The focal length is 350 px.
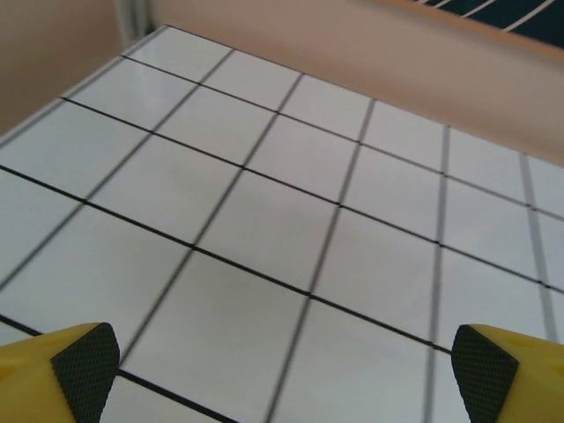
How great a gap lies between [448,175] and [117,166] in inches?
13.52

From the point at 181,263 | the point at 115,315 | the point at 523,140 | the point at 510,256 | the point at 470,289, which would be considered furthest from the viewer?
the point at 523,140

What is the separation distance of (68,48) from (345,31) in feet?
1.068

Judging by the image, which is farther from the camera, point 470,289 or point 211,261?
point 470,289

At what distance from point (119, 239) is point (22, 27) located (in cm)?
24.8

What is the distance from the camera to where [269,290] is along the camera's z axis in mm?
269

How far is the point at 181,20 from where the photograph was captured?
48.0 centimetres

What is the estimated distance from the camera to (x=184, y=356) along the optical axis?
230mm

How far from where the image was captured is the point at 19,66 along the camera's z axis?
1.134 feet

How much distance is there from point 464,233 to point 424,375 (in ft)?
0.500

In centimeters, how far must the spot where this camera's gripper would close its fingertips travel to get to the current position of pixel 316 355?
16.7

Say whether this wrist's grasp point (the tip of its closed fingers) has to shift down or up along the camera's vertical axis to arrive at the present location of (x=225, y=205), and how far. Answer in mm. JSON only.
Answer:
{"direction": "up", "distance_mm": 41}

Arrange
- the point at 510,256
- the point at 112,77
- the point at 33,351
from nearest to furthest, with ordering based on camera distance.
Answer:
1. the point at 33,351
2. the point at 510,256
3. the point at 112,77

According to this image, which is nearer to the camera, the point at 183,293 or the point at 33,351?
the point at 33,351

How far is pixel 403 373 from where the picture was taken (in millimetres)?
247

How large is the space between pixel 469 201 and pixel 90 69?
18.47 inches

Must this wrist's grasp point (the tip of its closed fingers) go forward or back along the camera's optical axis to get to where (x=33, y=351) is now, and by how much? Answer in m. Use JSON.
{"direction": "back", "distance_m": 0.019}

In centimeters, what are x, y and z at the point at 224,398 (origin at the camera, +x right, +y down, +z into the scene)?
(-3.5, 11.7, 21.9)

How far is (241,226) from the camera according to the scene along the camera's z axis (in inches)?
11.82

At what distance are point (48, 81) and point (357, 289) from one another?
1.275 feet

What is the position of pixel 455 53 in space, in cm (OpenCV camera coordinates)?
(20.5, -18.8, 40.5)

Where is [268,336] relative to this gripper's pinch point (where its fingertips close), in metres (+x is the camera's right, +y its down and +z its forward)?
(-0.010, 0.053, 0.154)

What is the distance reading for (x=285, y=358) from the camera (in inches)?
9.47

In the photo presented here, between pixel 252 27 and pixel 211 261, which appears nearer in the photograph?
pixel 211 261

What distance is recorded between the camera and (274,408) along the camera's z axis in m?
0.220

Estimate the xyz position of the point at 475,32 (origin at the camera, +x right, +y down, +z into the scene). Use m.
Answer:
(0.217, -0.202, 0.384)

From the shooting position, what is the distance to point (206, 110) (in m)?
0.385
